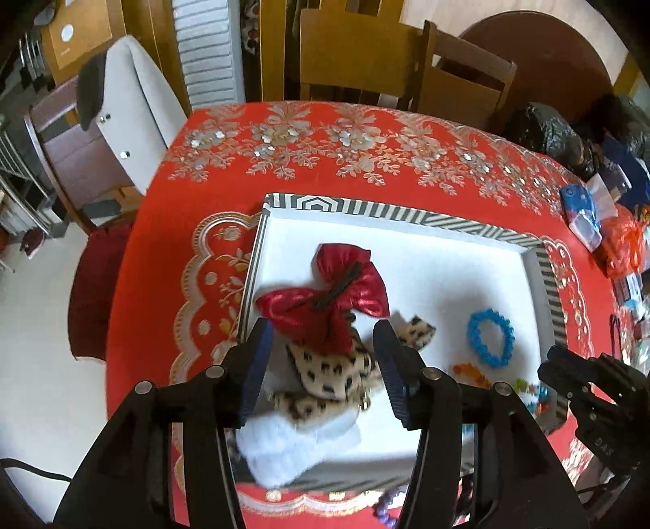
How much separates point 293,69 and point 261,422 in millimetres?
902

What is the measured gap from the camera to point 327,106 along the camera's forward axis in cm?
34.2

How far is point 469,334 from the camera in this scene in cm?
19.9

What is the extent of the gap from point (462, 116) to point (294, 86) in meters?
0.583

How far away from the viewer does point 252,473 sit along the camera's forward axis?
0.355 feet

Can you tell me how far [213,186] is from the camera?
250mm

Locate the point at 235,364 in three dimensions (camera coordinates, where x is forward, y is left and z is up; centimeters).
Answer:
(8.1, 3.1, -3.5)

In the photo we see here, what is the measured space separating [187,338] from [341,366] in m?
0.130

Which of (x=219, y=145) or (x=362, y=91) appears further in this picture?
(x=362, y=91)

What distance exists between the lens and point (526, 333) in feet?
0.671

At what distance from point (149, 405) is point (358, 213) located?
20.7 centimetres

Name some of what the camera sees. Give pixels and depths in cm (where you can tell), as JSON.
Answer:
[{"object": "white chair", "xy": [129, 110]}, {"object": "blue-white box", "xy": [585, 215]}, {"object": "leopard-print bow", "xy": [332, 370], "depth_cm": 13.5}, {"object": "multicoloured bead bracelet", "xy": [471, 372]}, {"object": "red bow hair clip", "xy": [328, 292], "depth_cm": 17.2}, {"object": "blue bead bracelet", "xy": [489, 337]}]

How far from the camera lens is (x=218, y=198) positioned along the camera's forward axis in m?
0.243

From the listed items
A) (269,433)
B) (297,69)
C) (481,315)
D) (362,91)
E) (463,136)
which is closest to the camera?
(269,433)

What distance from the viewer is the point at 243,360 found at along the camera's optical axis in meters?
0.084

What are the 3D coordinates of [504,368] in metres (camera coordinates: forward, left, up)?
(0.187, -0.183, -0.102)

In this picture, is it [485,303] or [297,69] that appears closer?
[485,303]

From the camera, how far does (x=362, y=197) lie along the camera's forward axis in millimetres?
260
